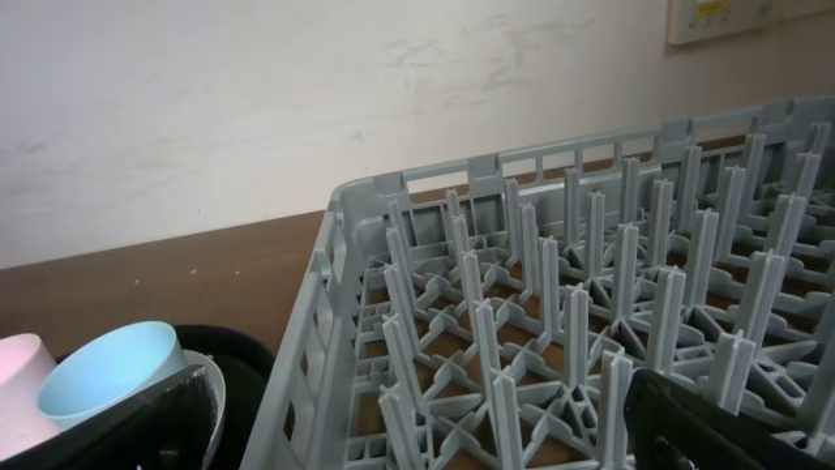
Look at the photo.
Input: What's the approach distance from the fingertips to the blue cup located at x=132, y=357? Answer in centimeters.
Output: About 15 cm, forward only.
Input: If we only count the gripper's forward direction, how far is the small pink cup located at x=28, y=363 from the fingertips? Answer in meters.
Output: The small pink cup located at x=28, y=363 is 0.13 m ahead.
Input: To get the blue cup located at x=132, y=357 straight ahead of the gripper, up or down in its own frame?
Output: For pointing at the blue cup located at x=132, y=357, the required vertical shift in gripper coordinates is down.
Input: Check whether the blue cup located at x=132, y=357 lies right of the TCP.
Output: no
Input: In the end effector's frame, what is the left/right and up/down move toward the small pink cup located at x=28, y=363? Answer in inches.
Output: Aligning the claw with the small pink cup located at x=28, y=363 in the gripper frame takes 10 in to the left and 5 in down.
